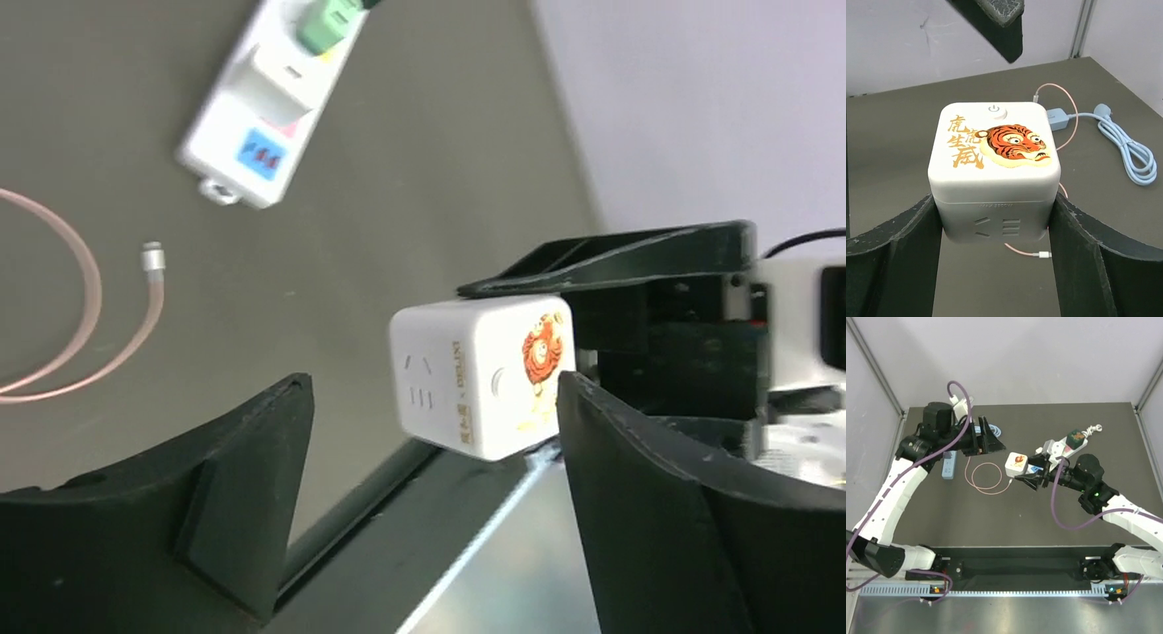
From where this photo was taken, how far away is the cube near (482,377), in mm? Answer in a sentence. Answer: The cube near (482,377) sits about 183 millimeters away.
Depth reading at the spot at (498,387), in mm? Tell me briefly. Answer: Maybe 187 millimeters.
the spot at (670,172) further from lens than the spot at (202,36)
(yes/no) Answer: yes
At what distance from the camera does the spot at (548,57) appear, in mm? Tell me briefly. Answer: 711 millimeters or so.
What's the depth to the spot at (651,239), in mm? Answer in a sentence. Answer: The depth is 223 millimeters.
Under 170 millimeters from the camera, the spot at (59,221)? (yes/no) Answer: no
